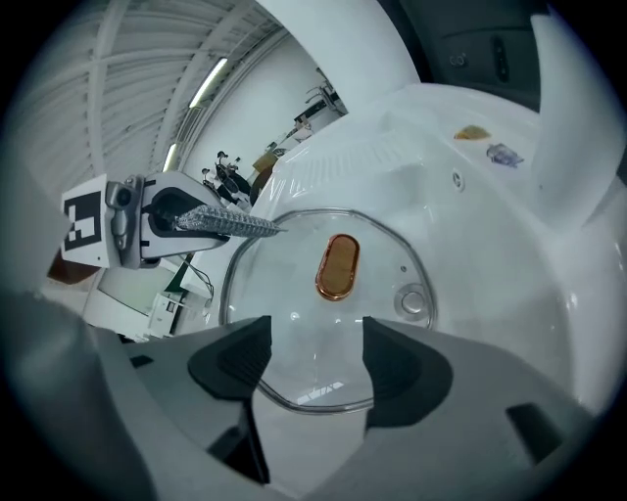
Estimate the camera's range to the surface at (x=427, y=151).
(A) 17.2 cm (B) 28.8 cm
A
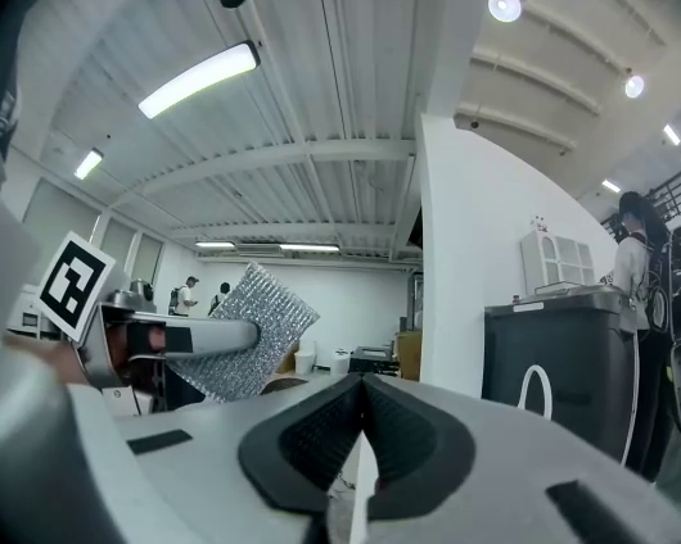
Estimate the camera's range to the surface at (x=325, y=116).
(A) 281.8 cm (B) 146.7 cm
B
